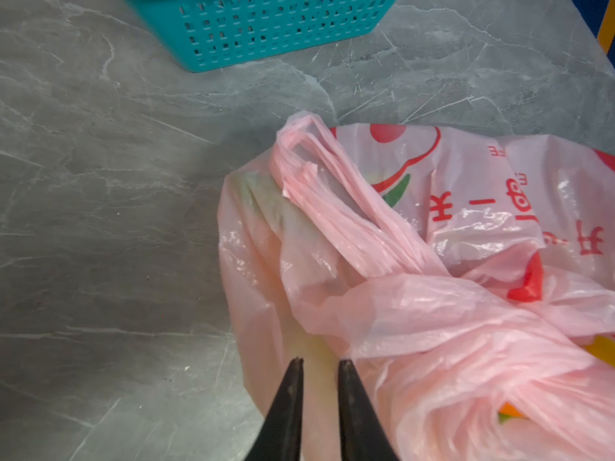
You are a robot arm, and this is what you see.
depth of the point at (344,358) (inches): 4.1
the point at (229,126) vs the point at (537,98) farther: point at (537,98)
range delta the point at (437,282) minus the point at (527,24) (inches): -7.3
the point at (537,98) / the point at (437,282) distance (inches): 12.4
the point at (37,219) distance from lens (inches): 8.0
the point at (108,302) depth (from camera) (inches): 7.9
